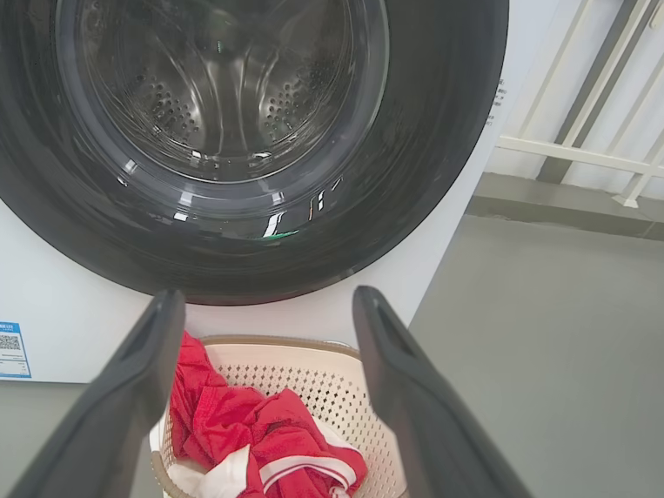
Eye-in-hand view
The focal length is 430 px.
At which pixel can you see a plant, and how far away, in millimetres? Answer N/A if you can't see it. N/A
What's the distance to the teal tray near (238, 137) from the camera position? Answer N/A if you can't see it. N/A
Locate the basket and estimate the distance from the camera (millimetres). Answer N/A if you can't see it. (372, 459), 576 mm
